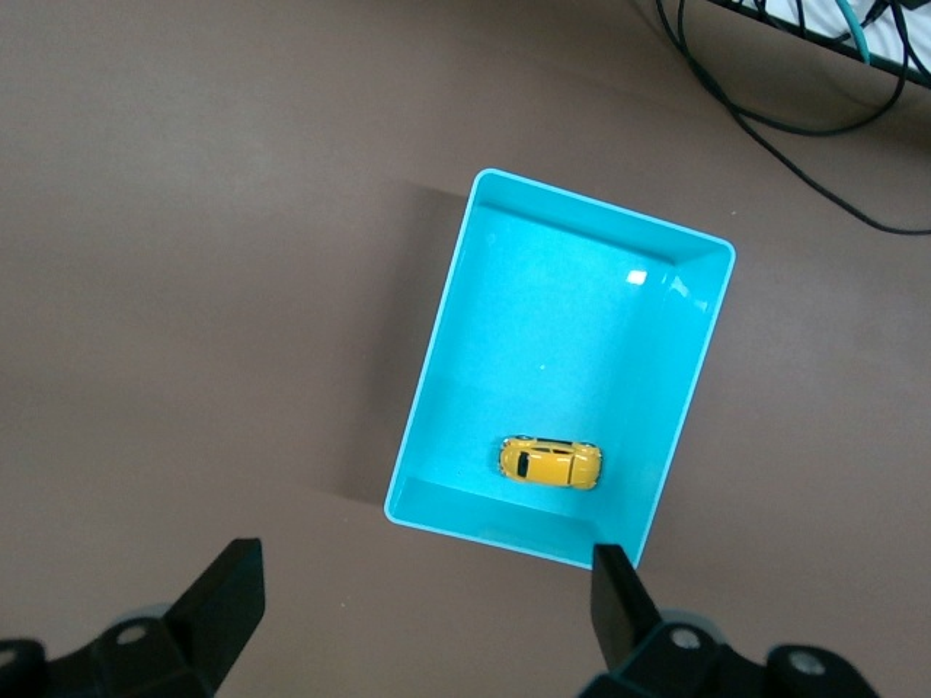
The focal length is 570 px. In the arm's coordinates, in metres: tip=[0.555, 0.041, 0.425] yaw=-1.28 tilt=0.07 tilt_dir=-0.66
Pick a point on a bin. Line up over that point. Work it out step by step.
Bin: pixel (437, 378)
Going straight down, the gripper lands at: (430, 379)
Offset right in the image ≈ 0.007 m
Offset up in the image ≈ 0.000 m
Image right, in the arm's axes = (cos(yaw), sin(yaw)) = (cos(-1.28), sin(-1.28)) = (0.287, -0.958)
Image up, in the arm's axes = (-sin(yaw), cos(yaw)) = (0.958, 0.287)
Move = offset right * image right + offset up * image up = 0.007 * (0.287, -0.958) + 0.000 * (0.958, 0.287) = (0.002, -0.007) m
Target = tip + move = (0.555, 0.041) + (0.002, -0.007) = (0.557, 0.034) m
Distance to move = sqrt(0.002^2 + (-0.007)^2) = 0.007 m
Lined up before the move (within 0.02 m)? 0.007 < 0.02, so yes
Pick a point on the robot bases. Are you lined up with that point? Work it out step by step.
Robot bases: pixel (124, 658)
Going straight down, the gripper lands at: (430, 379)
Offset right in the image ≈ -0.054 m
Offset up in the image ≈ 0.010 m, ignoring height (the point only appears below the landing spot because of the viewpoint)
Image right, in the arm's axes = (cos(yaw), sin(yaw)) = (cos(-1.28), sin(-1.28)) = (0.287, -0.958)
Image up, in the arm's axes = (-sin(yaw), cos(yaw)) = (0.958, 0.287)
Move = offset right * image right + offset up * image up = -0.054 * (0.287, -0.958) + 0.010 * (0.958, 0.287) = (-0.006, 0.055) m
Target = tip + move = (0.555, 0.041) + (-0.006, 0.055) = (0.549, 0.096) m
Distance to move = sqrt((-0.006)^2 + 0.055^2) = 0.055 m
Lined up (within 0.02 m)? 0.055 >= 0.02, so no
